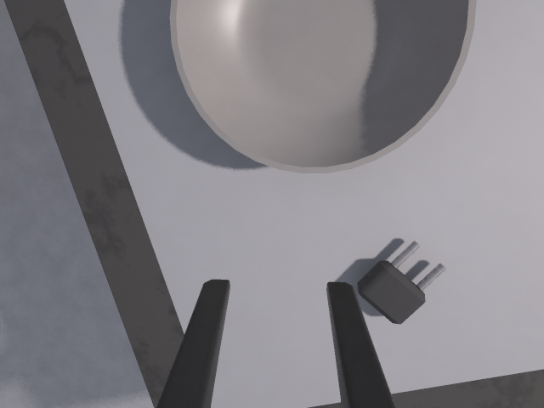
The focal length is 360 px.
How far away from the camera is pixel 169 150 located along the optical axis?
20.7 cm

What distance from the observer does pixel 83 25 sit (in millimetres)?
199

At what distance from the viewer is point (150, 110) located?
204 millimetres

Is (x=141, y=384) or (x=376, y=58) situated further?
(x=141, y=384)

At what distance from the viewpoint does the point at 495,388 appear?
0.21 meters

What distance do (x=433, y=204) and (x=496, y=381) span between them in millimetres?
115

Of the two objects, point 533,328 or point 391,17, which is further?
point 533,328

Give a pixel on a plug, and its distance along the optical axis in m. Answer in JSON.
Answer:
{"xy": [395, 287], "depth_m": 0.193}

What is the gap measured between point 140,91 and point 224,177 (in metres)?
0.07

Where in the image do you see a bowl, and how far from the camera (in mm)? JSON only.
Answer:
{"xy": [319, 74], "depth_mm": 185}

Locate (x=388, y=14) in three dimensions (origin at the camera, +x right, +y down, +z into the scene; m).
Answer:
(0.057, -0.093, 0.175)

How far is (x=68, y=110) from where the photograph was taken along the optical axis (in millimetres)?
210

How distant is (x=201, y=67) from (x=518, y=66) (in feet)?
0.51

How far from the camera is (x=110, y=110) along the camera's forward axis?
20.6 cm

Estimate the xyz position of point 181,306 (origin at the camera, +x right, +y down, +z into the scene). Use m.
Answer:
(-0.057, 0.065, 0.226)

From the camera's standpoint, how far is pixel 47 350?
1.13 m

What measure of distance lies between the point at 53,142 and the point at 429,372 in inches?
42.41

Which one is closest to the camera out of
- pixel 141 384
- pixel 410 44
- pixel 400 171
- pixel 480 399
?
pixel 410 44

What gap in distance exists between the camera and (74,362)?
3.694ft
